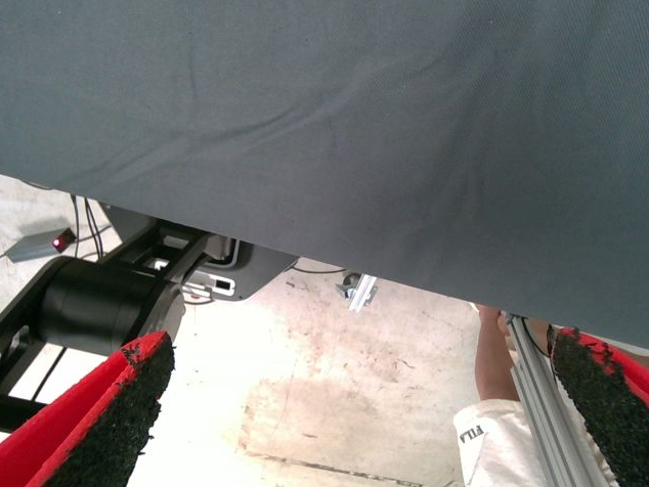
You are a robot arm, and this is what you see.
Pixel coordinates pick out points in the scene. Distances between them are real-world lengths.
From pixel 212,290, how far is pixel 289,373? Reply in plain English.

The distance is about 86.2 cm.

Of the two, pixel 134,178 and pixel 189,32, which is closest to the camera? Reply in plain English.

Going with pixel 189,32.

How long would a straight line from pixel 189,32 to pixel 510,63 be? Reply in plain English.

16.3 cm

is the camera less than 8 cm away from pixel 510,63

Nope.

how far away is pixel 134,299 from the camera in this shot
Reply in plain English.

The depth is 52.8 cm.

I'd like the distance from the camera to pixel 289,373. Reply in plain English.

Roughly 178.4 cm from the viewpoint.

